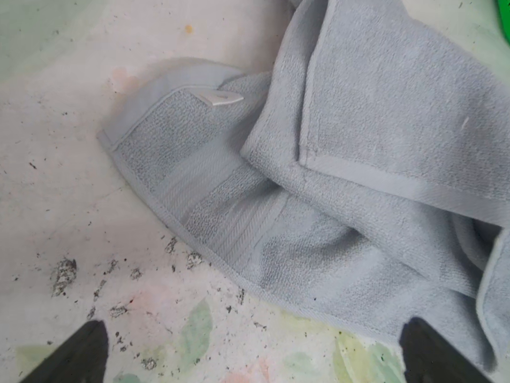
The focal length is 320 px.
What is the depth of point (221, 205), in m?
0.204
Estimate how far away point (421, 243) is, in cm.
23.3
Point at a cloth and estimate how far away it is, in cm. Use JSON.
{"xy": [405, 204], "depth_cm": 22.9}
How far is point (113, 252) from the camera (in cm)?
18.6
